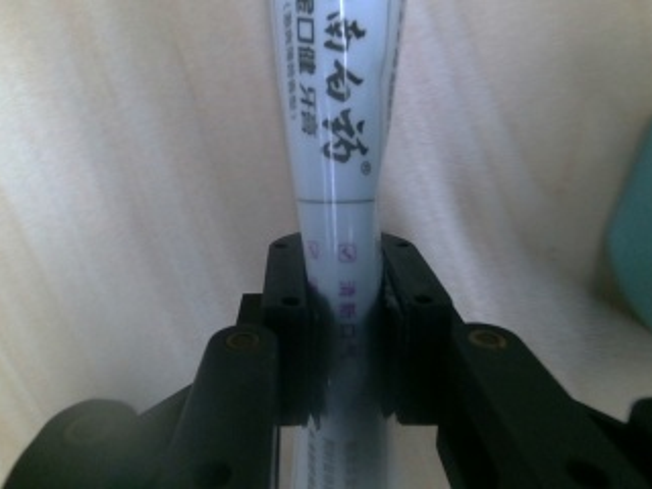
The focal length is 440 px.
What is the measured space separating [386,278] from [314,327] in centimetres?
1.7

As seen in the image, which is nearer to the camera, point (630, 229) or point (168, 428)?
point (168, 428)

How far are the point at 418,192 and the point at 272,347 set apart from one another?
5.9 centimetres

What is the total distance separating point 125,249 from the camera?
11.2 centimetres

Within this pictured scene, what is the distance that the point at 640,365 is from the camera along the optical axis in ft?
0.386

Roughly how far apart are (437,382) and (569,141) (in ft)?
0.221

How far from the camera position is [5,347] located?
4.65 inches

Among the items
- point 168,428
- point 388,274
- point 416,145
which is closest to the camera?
point 168,428

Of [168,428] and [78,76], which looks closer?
[168,428]

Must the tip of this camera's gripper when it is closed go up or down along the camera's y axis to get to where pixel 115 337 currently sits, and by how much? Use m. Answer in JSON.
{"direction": "down", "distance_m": 0.019}

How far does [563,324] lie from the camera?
11.6 centimetres

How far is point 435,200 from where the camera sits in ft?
0.359

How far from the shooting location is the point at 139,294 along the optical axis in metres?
0.115

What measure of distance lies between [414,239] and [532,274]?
30 mm

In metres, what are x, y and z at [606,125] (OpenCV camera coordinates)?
(0.064, -0.027, 0.105)

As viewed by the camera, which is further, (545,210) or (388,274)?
(545,210)

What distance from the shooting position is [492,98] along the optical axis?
0.342 ft

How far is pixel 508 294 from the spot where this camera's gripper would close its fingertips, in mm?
44

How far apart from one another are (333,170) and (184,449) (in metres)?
0.046

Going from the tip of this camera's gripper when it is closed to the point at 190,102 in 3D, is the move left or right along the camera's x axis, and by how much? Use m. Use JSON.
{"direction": "left", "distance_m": 0.035}

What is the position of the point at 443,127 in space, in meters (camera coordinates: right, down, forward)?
(0.027, -0.028, 0.106)

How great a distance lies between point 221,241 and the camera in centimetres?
11.1

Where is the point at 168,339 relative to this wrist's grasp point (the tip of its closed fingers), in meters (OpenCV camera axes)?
(-0.045, 0.019, 0.005)

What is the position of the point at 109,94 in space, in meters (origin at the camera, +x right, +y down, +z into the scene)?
(-0.053, -0.037, 0.104)

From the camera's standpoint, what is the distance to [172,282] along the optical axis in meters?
0.114

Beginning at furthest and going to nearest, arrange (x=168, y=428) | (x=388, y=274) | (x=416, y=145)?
(x=416, y=145) → (x=388, y=274) → (x=168, y=428)

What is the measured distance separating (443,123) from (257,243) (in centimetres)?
5.3
